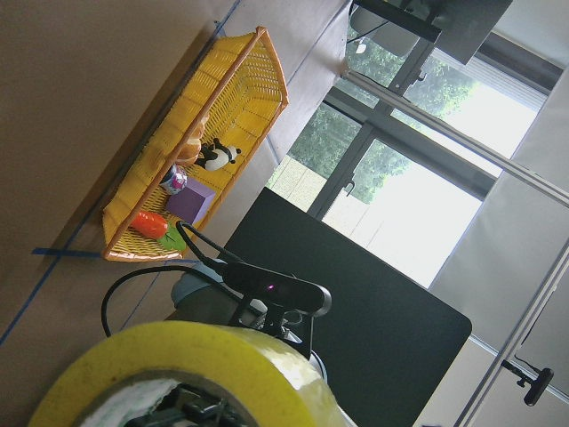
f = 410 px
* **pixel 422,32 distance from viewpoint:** 116.5 cm
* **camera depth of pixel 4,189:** 42.9 cm
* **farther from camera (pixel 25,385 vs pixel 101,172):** pixel 25,385
